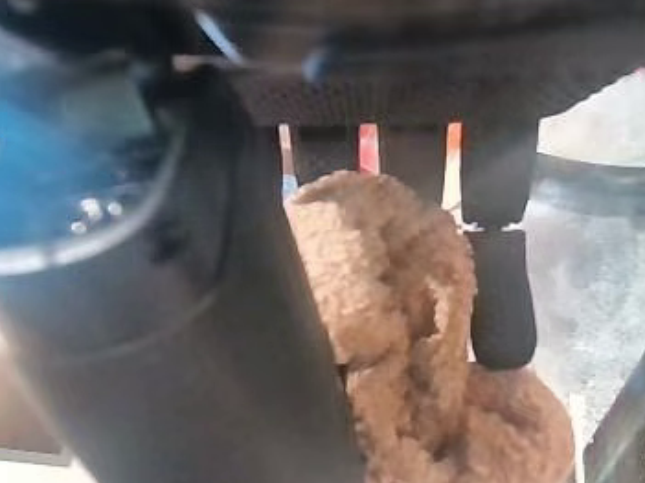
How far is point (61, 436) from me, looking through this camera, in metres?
Approximately 0.066 m.
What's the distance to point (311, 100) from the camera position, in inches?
Approximately 2.6 in.
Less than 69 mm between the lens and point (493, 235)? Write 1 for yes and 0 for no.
0
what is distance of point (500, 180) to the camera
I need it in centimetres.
The camera is 10.9 cm from point (500, 180).
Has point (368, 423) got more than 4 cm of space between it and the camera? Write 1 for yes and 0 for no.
1
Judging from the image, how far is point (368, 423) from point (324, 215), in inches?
roughly 1.4 in
